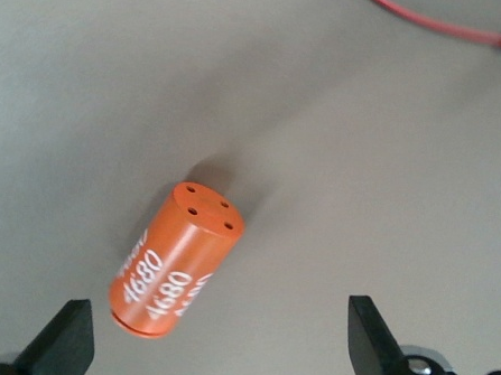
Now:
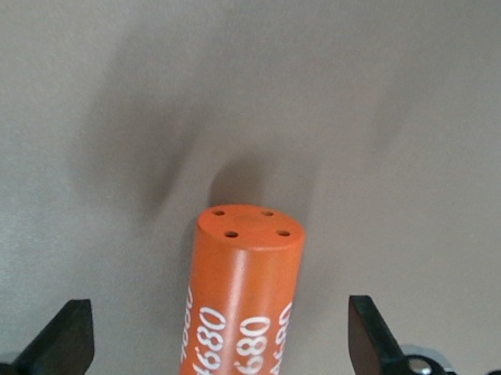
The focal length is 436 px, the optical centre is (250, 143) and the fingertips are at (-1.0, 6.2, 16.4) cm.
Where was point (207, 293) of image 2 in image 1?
[157, 242]
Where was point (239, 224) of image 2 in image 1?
[201, 205]
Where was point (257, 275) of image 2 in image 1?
[196, 247]
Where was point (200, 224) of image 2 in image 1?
[174, 192]
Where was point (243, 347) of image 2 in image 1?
[165, 288]
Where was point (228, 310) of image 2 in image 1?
[166, 260]
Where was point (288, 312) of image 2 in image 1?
[206, 279]
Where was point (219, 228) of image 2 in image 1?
[186, 202]
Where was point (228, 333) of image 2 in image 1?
[159, 274]
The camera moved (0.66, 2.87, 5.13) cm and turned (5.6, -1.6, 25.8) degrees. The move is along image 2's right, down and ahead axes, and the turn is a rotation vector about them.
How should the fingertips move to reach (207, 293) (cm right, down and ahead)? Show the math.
Same point in image 1: (157, 242)
Lens distortion: small
Without the rotation = (157, 242) rotated by (-5.6, 1.6, -25.8) degrees = (230, 315)
Shift in x = 230 - 207 = 23 px
Pixels from centre = 230 - 250 = -20 px
Depth = (focal length * move right - pixels from centre * move ahead) / shift = (436 * 0.66 - (-20) * 5.13) / 23 = (287.76 - (-102.6)) / 23 = 390.36 / 23 = 17.0 cm
Right of the camera = (x - centre x) * depth / focal length = (207 - 250) * 17.0 / 436 = -1.7 cm
Down from the camera = (y - centre y) * depth / focal length = (293 - 143) * 17.0 / 436 = 5.8 cm
From the fingertips = (right, down, depth) - fingertips = (-1.7, 5.8, 17.0) - (-1.0, 6.2, 16.4) = (-0.7, -0.4, 0.6) cm
Between the fingers? maybe
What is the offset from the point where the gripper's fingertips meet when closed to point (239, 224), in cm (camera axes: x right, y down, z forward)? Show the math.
Same point in image 1: (201, 205)
Lens distortion: small
Without the rotation = (201, 205) rotated by (-5.6, 1.6, -25.8) degrees = (254, 261)
Shift in y = 261 - 224 = 37 px
Pixels from centre = 261 - 143 = 118 px
Depth = (focal length * move down - pixels from centre * move ahead) / shift = (436 * 2.87 - 118 * 5.13) / 37 = (1251.32 - 605.34) / 37 = 645.98 / 37 = 17.5 cm
Right of the camera = (x - centre x) * depth / focal length = (239 - 250) * 17.5 / 436 = -0.4 cm
Down from the camera = (y - centre y) * depth / focal length = (224 - 143) * 17.5 / 436 = 3.3 cm
From the fingertips = (right, down, depth) - fingertips = (-0.4, 3.3, 17.5) - (-1.0, 6.2, 16.4) = (0.6, -2.9, 1.1) cm
Between the fingers? no
